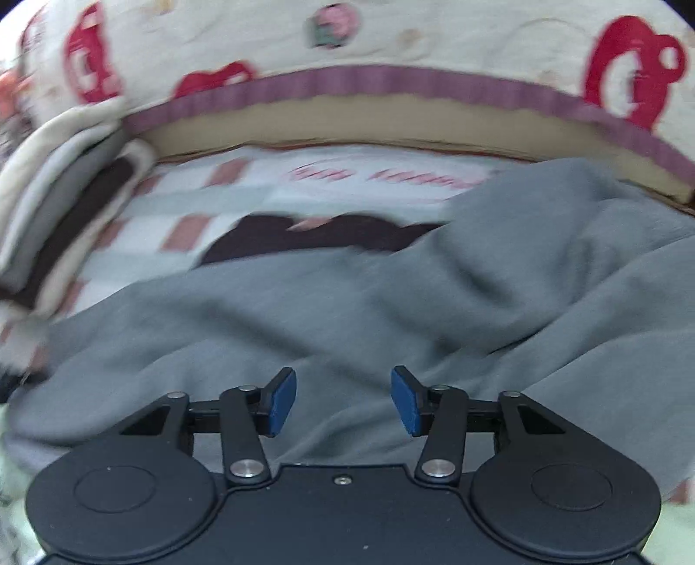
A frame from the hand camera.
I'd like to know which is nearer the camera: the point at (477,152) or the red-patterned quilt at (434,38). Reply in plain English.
Comparing the point at (477,152) and the red-patterned quilt at (434,38), the smaller distance from the camera belongs to the red-patterned quilt at (434,38).

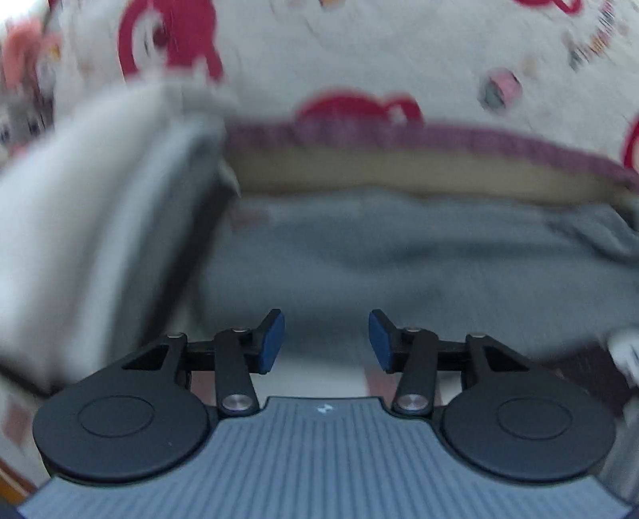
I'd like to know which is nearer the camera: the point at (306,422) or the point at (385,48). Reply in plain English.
Comparing the point at (306,422) and the point at (385,48), the smaller distance from the camera belongs to the point at (306,422).

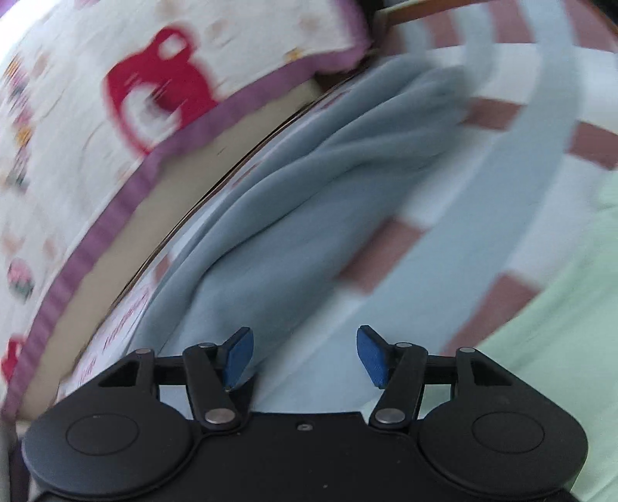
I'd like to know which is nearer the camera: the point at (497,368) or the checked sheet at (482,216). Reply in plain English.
Comparing the point at (497,368) and the checked sheet at (482,216), the smaller distance from the camera belongs to the point at (497,368).

